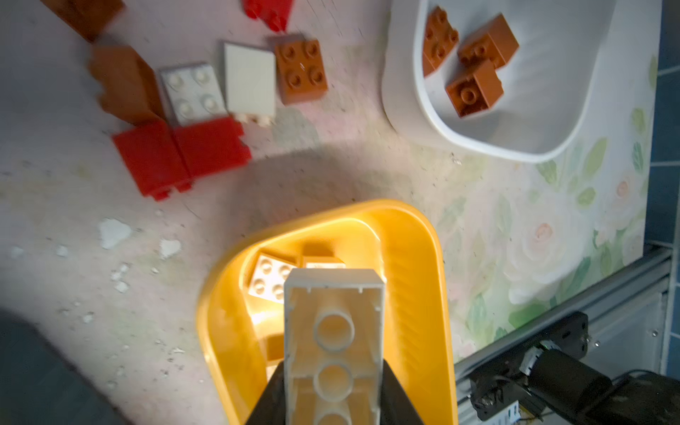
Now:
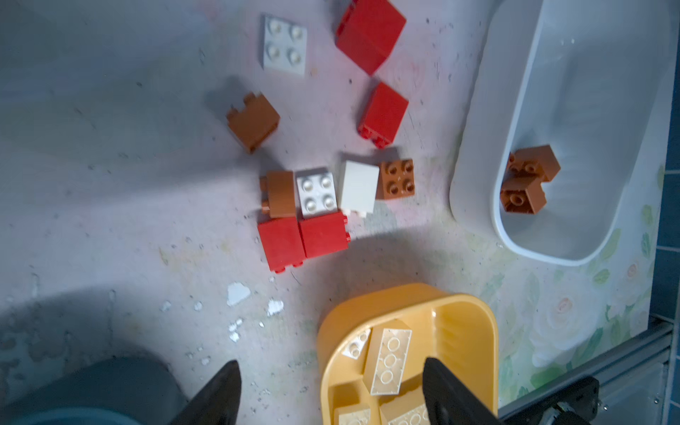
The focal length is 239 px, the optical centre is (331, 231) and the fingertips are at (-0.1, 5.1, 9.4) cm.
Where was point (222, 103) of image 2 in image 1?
out of view
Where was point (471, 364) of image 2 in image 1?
[421, 298]
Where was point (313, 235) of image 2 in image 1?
[195, 147]
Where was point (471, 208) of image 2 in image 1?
[400, 100]
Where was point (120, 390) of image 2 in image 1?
out of view
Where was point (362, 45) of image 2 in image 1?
out of view
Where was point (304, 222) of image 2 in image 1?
[178, 131]
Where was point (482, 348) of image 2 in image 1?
[428, 272]
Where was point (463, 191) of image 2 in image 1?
[391, 80]
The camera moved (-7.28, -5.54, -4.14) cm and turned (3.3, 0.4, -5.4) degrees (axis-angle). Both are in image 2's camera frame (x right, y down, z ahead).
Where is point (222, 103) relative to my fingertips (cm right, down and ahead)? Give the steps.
Match in image 1: out of view, so can't triangulate
Depth ≈ 18.6 cm
Right of the camera ≈ -8.5 cm
Down from the camera ≈ -9.3 cm
From the fingertips = (right, down, depth) − fingertips = (-8.5, -9.3, 18.6) − (-0.1, 5.1, 9.4) = (-8.4, -14.4, 9.2) cm
If I closed now, would that point be between the fingertips? no
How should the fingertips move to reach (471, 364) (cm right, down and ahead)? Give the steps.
Match in image 1: (421, 298)
Lens distortion: small
Corrected for the turn = (421, 298) rotated by (-3.3, -0.4, 5.4) degrees = (413, 321)
Parallax in x = 413 − 471 = -58 px
Pixels from centre = 413 − 331 = 82 px
Depth = (focal length × move right − pixels from centre × move ahead) ÷ parallax = (239 × (-7.28) − 82 × (-4.14)) ÷ (-58) = (-1739.92 − (-339.48)) ÷ (-58) = -1400.44 ÷ (-58) = 24.1 cm
Right of the camera ≈ 14.3 cm
Down from the camera ≈ 12.5 cm
From the fingertips = (right, down, depth) − fingertips = (14.3, 12.5, 24.1) − (-0.1, 5.1, 9.4) = (14.4, 7.4, 14.7) cm
If I closed now, would that point be between the fingertips? no
